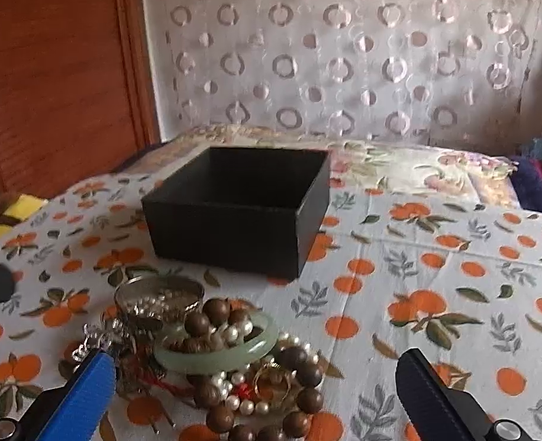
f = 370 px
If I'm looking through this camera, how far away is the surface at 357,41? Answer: Depth: 184.2 cm.
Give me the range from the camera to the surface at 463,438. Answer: It's about 6.2 cm away.
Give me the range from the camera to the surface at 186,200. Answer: It's about 33.5 cm away.
